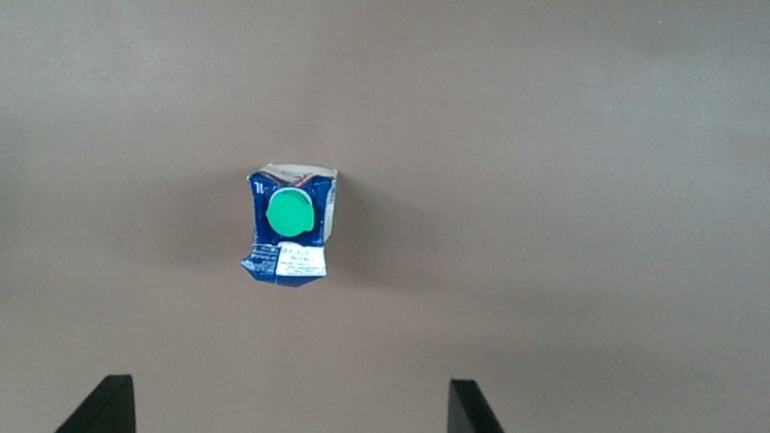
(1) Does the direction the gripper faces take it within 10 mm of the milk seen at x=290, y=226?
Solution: no
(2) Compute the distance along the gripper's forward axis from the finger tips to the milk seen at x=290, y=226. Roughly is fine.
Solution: 218 mm
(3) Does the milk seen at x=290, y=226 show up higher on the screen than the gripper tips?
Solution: yes
